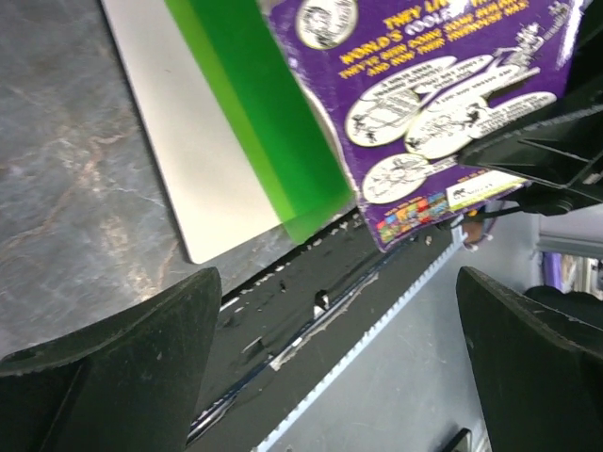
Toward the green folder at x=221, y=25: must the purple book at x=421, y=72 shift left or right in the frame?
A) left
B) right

A

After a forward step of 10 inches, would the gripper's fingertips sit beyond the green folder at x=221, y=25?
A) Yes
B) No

A

